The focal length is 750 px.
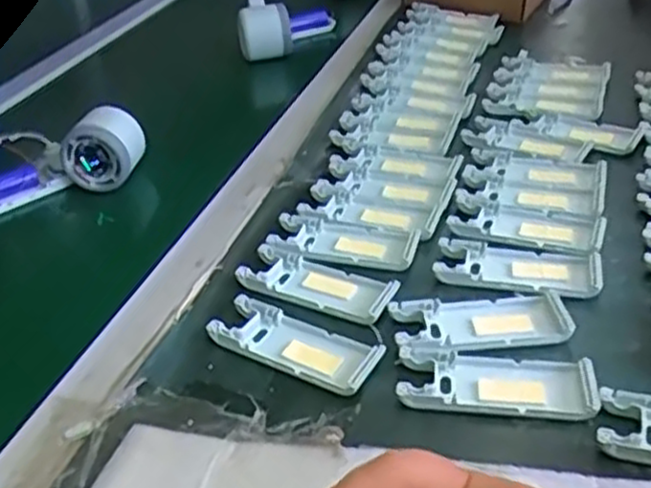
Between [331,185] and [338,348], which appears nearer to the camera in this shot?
[338,348]

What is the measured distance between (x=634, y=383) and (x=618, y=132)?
1.012ft

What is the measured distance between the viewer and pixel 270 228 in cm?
55.7

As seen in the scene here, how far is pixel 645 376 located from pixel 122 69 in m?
1.712

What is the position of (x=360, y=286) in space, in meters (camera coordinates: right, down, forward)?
(0.023, 0.028, 0.504)

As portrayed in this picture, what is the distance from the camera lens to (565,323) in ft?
1.508

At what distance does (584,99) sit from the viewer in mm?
719

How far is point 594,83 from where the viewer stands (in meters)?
0.737

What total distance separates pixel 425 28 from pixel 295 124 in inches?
10.54

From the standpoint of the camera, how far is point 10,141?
2.053ft

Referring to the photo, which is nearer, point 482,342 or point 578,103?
point 482,342

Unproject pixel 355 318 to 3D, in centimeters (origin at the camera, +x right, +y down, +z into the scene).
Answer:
(1.9, 4.7, 47.5)

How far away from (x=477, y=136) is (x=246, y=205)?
0.218 meters

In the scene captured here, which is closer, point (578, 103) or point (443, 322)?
point (443, 322)

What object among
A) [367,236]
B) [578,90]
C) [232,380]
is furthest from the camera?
[578,90]

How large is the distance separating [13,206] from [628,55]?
69.2 centimetres

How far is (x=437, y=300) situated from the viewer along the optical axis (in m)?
0.476

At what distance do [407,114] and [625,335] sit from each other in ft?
1.072

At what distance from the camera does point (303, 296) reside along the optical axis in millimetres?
497

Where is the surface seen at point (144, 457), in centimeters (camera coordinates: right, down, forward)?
(-9.3, 11.0, 38.1)

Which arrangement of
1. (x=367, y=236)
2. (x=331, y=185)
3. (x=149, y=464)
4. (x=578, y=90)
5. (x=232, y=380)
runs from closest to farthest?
(x=149, y=464)
(x=232, y=380)
(x=367, y=236)
(x=331, y=185)
(x=578, y=90)

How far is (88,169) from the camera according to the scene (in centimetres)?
62.1

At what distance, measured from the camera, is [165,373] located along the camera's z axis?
0.438 metres
